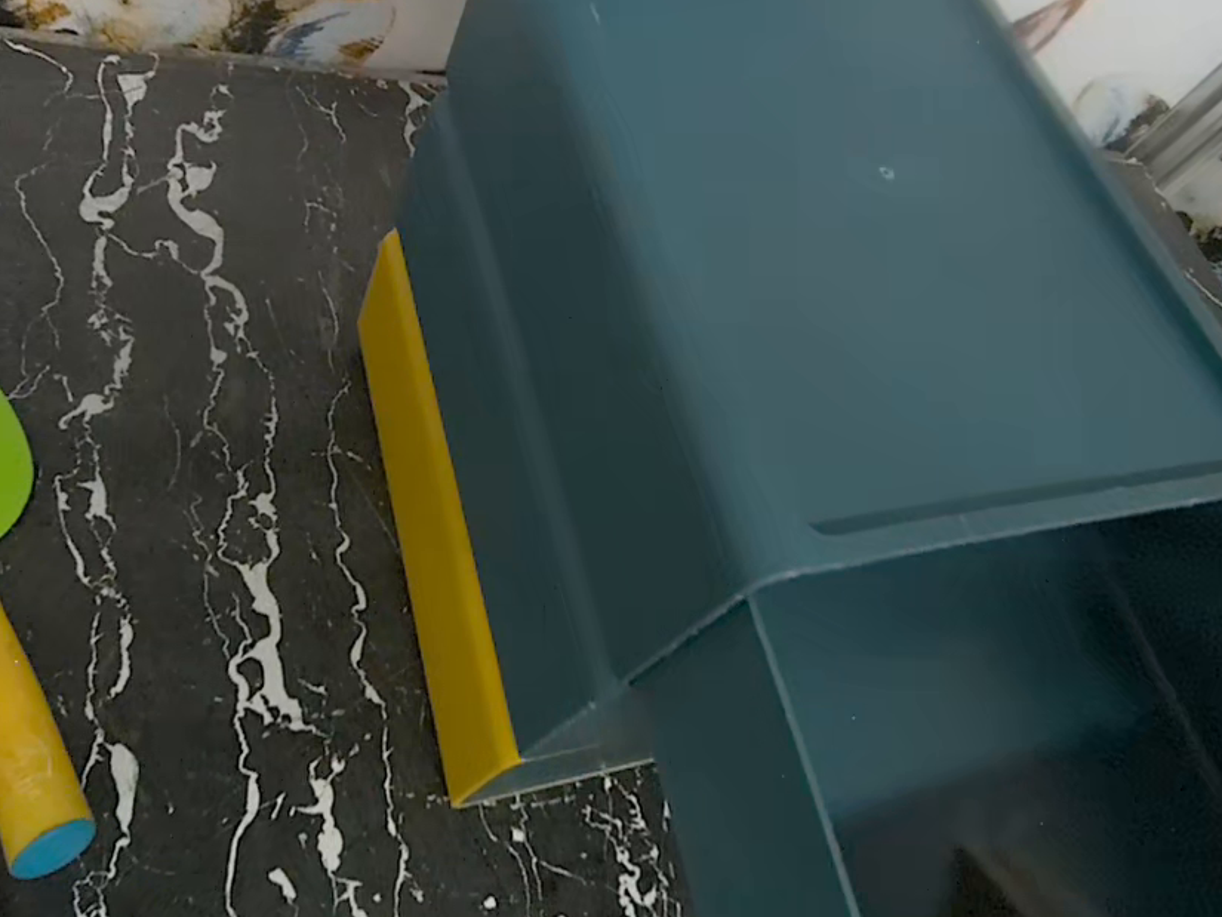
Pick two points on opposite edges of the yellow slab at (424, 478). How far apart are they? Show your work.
Physical span ≈ 19.7 cm
Opposite edges: (379, 248), (485, 785)
Apparent span = √((485 - 379)² + (785 - 248)²) = 547 px
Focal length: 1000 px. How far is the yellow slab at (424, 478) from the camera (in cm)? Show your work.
Depth = focal length × physical span / apparent span = 1000 × 19.7 / 547 = 36.0 cm
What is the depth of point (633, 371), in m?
0.243
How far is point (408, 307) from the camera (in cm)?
38.6
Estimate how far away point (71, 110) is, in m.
0.485
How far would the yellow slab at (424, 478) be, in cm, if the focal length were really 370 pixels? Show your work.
Depth = focal length × physical span / apparent span = 370 × 19.7 / 547 = 13.3 cm
